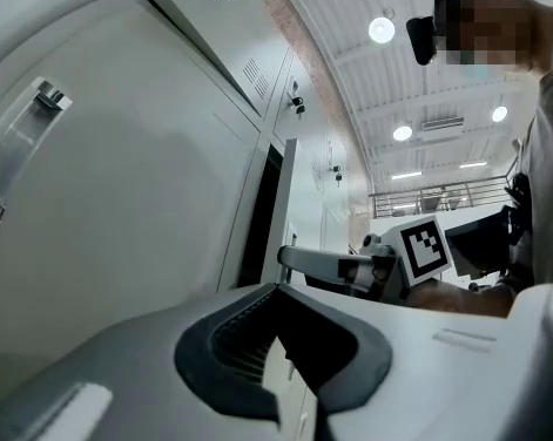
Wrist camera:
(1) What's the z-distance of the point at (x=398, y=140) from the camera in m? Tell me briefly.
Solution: Somewhere near 4.732 metres.
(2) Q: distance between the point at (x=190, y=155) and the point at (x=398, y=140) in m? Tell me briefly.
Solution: About 6.607 metres.
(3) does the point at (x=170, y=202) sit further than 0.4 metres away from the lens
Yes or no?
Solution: No.
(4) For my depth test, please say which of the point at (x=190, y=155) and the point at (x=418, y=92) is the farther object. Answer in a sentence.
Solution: The point at (x=418, y=92) is the farther one.
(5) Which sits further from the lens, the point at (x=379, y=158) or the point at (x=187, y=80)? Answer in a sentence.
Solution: The more distant is the point at (x=379, y=158).
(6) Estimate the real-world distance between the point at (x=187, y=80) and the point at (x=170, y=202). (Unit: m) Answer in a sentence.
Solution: The distance is about 0.150 metres.
